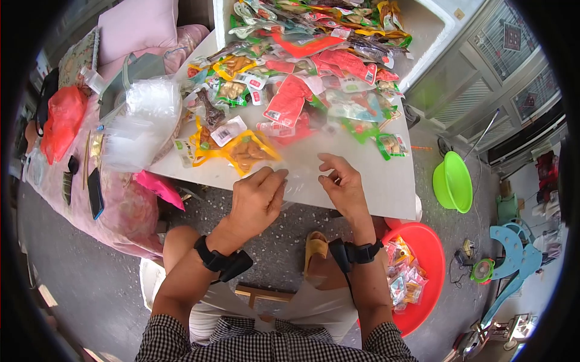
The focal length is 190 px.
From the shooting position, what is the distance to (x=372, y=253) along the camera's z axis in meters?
0.293

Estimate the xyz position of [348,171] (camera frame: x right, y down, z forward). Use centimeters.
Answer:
(10.0, -1.8, 31.0)

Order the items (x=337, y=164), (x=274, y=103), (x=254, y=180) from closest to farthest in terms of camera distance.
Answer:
(x=254, y=180)
(x=337, y=164)
(x=274, y=103)

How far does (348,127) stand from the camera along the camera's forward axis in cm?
42.9

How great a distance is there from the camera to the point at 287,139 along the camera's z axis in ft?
1.344

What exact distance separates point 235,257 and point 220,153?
21.2 cm

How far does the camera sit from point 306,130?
42.5 cm

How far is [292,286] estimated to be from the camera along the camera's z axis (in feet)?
2.486

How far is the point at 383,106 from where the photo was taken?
43.7 cm

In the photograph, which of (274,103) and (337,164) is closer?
(337,164)

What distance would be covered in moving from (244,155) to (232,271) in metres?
0.226

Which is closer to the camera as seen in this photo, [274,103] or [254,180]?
[254,180]

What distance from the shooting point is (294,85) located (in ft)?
1.307

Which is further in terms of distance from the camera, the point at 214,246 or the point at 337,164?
the point at 337,164

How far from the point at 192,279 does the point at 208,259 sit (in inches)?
2.18

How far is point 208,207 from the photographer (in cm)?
79.5

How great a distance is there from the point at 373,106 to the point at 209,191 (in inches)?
29.72

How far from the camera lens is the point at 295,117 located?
401 millimetres

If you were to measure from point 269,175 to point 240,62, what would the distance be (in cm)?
31.4

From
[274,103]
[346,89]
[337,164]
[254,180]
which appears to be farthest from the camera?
[274,103]

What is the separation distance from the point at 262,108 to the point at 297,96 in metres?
0.096

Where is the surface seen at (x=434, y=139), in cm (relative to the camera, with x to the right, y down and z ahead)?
(124.5, -36.3, 121.5)

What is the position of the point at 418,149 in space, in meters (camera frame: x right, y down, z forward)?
(0.977, -0.248, 1.163)
